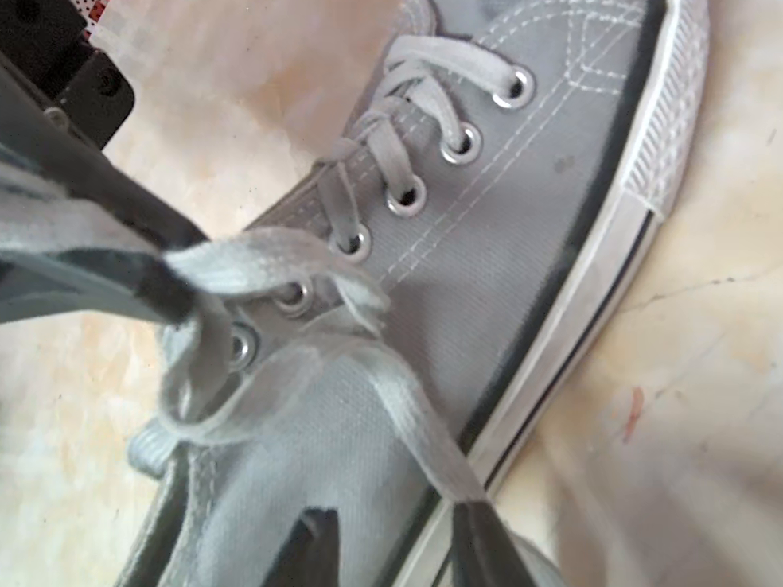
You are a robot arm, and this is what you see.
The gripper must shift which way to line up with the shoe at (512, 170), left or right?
right

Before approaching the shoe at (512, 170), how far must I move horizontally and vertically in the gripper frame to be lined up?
right: 2.6 cm and up: 4.9 cm

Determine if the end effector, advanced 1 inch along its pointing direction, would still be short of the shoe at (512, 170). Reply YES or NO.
YES

